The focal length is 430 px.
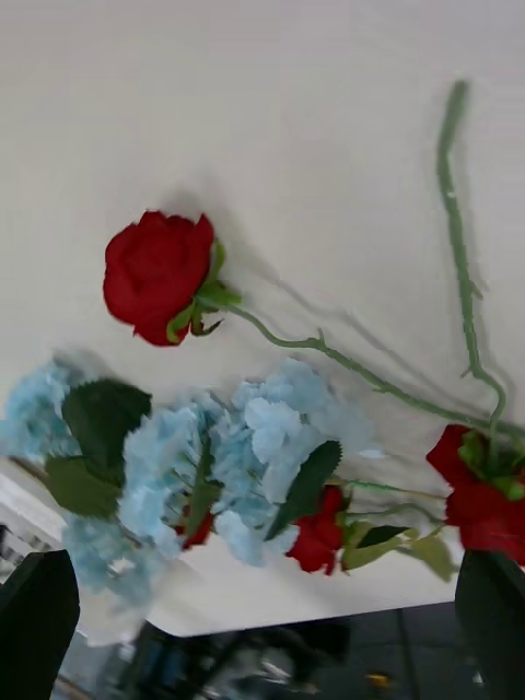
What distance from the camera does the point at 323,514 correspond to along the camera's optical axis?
1.197ft

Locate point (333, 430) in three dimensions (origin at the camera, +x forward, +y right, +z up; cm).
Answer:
(30.9, 5.5, -5.7)

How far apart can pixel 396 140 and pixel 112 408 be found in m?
0.345

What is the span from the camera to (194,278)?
0.899ft

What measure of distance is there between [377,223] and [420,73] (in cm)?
7.4

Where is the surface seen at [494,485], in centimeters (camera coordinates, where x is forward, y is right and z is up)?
(28.3, 15.8, -8.9)

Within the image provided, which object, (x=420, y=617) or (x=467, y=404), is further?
(x=420, y=617)

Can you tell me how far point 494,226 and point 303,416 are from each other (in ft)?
0.555

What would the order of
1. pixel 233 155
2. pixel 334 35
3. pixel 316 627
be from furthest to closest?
pixel 316 627, pixel 233 155, pixel 334 35

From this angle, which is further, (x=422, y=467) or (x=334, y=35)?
(x=422, y=467)

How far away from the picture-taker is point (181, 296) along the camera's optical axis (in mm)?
271

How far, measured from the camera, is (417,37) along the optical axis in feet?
0.621

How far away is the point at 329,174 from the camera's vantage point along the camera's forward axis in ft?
0.785

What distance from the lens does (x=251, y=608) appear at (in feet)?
2.356

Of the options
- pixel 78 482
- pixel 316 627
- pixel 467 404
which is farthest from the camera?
pixel 316 627

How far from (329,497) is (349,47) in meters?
0.321

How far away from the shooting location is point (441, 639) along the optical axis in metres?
2.043

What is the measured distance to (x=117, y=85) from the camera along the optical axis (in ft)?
0.829

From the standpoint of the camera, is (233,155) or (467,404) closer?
(233,155)

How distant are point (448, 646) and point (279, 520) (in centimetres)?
240.9

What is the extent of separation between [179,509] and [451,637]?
7.361 feet

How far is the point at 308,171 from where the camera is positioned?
24.3 cm

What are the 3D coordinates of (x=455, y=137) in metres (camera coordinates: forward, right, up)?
(0.207, 0.096, 0.104)
